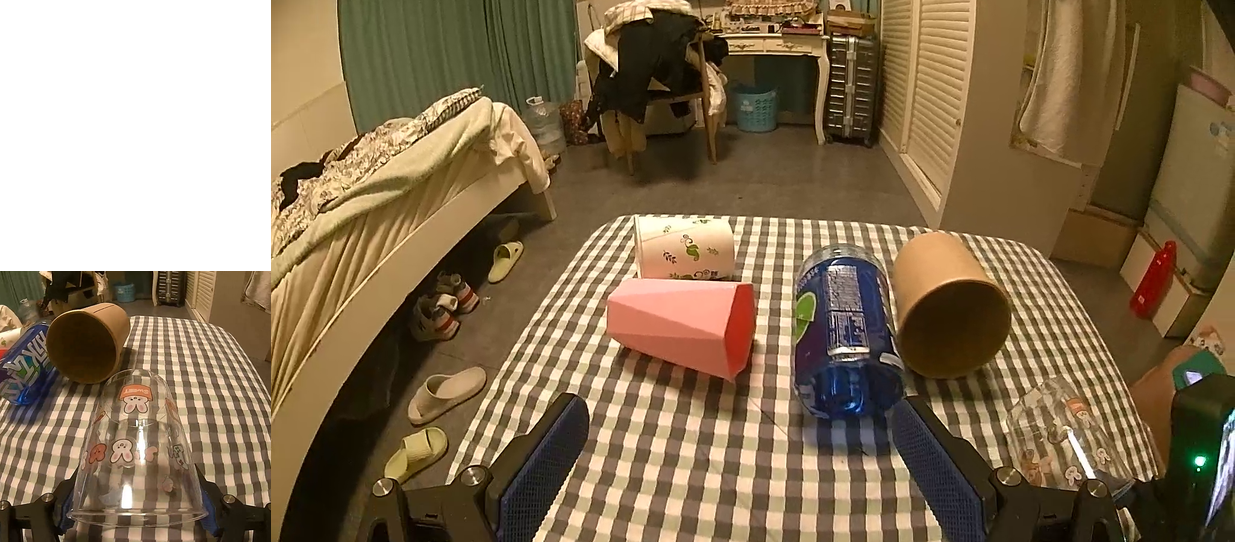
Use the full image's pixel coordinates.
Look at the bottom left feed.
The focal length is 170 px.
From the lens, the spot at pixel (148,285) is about 199.5 centimeters away.
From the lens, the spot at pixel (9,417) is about 16.7 centimeters away.
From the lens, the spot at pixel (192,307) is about 159.2 centimeters away.
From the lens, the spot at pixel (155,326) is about 29.2 centimeters away.
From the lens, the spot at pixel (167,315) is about 170.5 centimeters away.
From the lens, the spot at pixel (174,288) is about 173.1 centimeters away.
